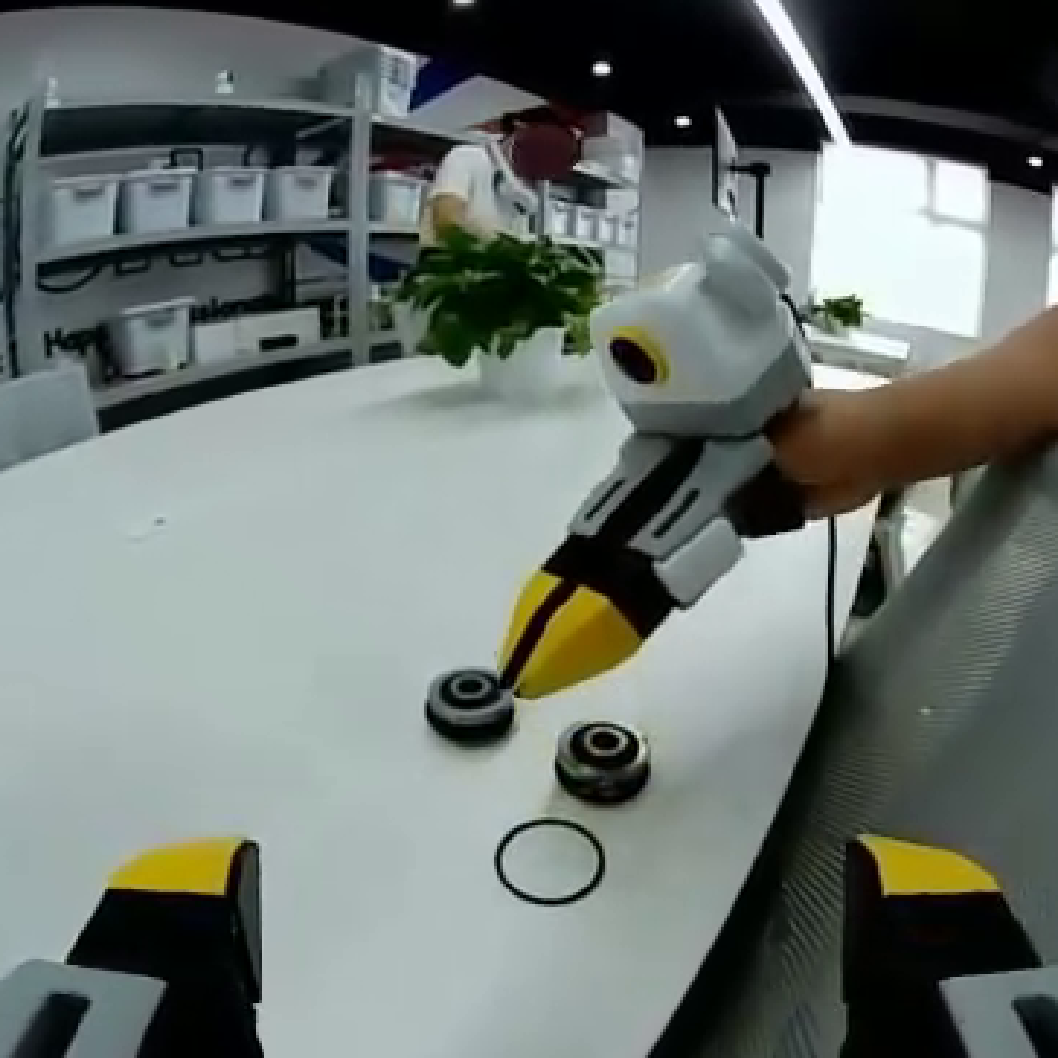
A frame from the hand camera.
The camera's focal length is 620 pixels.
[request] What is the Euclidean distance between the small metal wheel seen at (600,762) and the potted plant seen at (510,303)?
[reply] My estimate is 32.1 in.
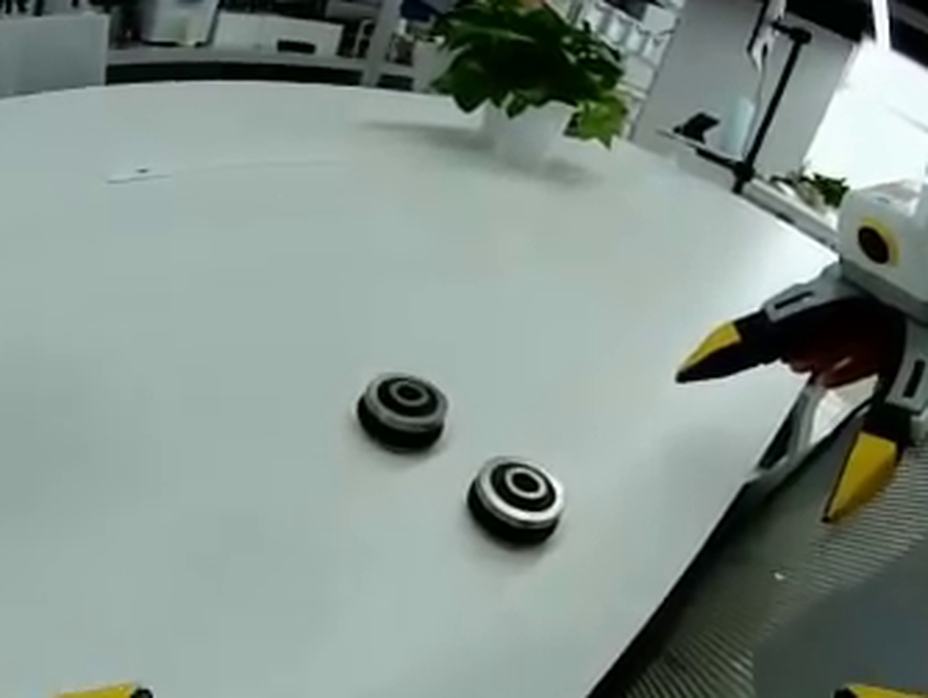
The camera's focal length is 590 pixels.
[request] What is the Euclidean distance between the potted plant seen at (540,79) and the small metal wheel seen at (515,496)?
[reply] My estimate is 31.7 in.
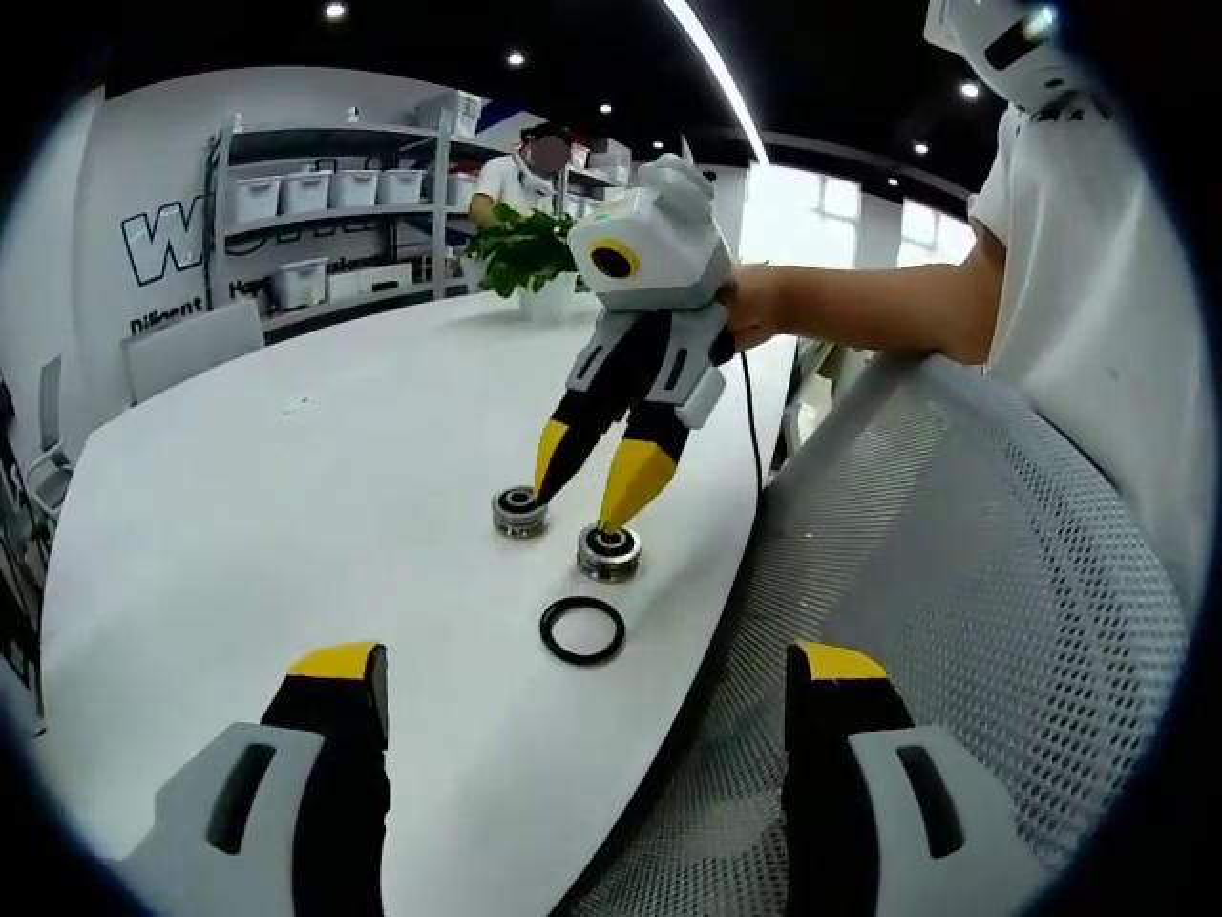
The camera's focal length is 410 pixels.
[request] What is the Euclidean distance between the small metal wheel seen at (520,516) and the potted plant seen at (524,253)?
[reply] My estimate is 30.7 in.
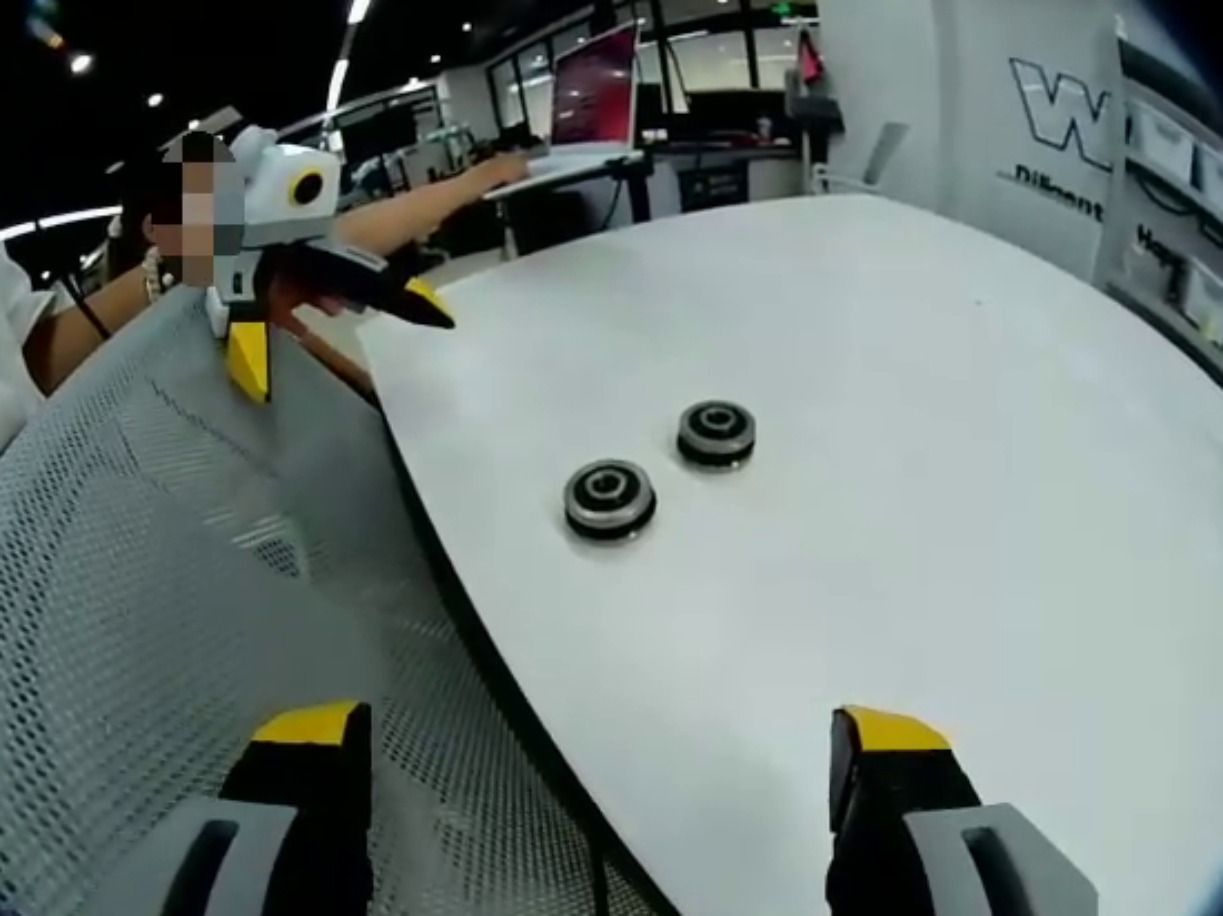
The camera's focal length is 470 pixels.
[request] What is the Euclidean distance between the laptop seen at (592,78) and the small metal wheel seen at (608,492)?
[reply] My estimate is 30.7 in.
